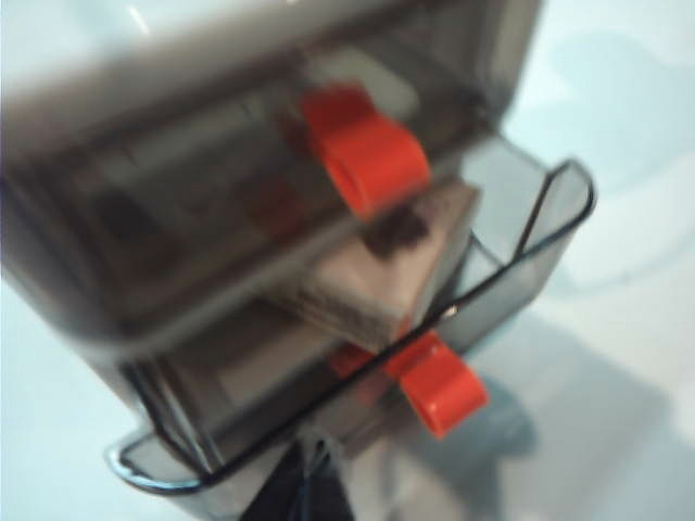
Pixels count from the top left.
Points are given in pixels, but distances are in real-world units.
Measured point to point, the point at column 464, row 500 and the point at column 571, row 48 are 32.7 cm apart.
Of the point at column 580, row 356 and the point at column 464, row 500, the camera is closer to the point at column 464, row 500.
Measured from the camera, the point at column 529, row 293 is 22.7 cm away.
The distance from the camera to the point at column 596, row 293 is 23.2 cm.
